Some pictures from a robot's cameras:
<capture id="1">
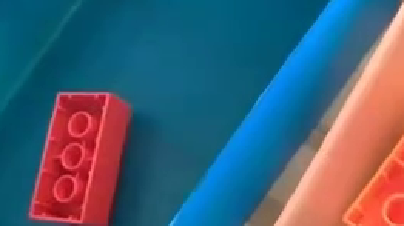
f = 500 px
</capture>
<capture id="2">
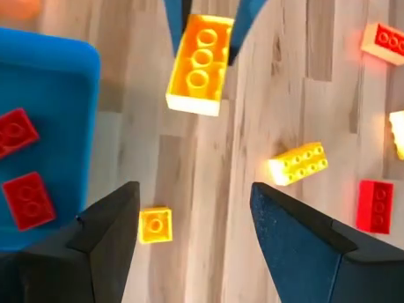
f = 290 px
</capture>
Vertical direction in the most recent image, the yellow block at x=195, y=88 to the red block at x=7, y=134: down.
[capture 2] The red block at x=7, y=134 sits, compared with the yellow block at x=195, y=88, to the left in the photo.
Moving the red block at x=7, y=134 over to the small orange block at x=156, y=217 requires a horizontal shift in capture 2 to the right.
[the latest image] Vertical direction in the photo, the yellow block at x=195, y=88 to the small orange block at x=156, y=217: down.
